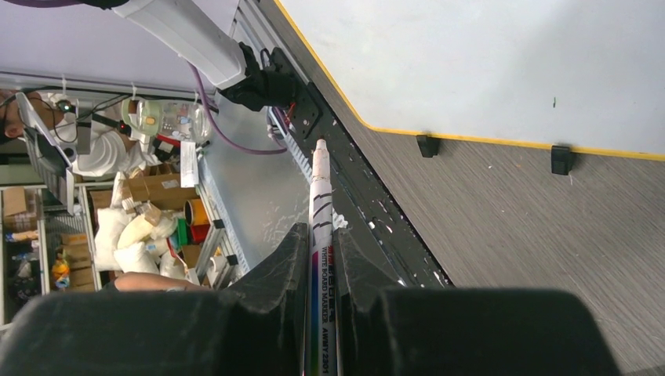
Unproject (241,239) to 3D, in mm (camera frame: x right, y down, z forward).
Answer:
(-222, 120, 864)

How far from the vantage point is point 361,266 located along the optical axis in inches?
3.78

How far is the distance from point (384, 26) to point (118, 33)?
2.205 feet

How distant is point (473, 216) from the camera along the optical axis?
1.276 feet

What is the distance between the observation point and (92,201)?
3.595 m

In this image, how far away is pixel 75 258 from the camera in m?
3.431

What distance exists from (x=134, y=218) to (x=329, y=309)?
345.9 centimetres

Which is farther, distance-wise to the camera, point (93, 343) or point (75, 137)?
point (75, 137)

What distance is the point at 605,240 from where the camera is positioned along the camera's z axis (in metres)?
0.296

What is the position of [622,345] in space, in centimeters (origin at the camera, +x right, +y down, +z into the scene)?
(25.7, 13.4, 29.3)

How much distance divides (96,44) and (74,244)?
3.625 metres

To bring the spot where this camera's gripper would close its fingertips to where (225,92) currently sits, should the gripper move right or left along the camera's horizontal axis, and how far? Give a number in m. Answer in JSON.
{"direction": "left", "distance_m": 0.158}

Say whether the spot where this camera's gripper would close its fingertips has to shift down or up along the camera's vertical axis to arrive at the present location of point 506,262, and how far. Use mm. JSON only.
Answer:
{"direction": "down", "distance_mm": 57}

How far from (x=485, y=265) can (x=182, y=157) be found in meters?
0.996

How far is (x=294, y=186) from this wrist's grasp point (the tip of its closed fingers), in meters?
0.513

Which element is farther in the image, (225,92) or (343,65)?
(225,92)

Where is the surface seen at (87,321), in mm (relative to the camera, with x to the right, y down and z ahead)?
(-23, 12, 31)

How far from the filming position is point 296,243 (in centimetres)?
11.9

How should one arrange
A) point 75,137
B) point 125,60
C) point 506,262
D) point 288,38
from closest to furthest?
point 506,262 < point 288,38 < point 125,60 < point 75,137

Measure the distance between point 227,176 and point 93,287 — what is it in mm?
3406

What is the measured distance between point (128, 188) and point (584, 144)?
3.310 metres

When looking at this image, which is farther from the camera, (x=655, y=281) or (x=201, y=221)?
(x=201, y=221)

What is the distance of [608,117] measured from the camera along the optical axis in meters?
0.221

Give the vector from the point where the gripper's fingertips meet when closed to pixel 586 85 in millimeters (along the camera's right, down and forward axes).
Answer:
(164, -84, 60)

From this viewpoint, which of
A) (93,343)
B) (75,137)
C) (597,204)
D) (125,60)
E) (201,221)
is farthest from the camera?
(201,221)

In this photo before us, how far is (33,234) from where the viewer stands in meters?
3.387

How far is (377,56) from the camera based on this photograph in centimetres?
33.1
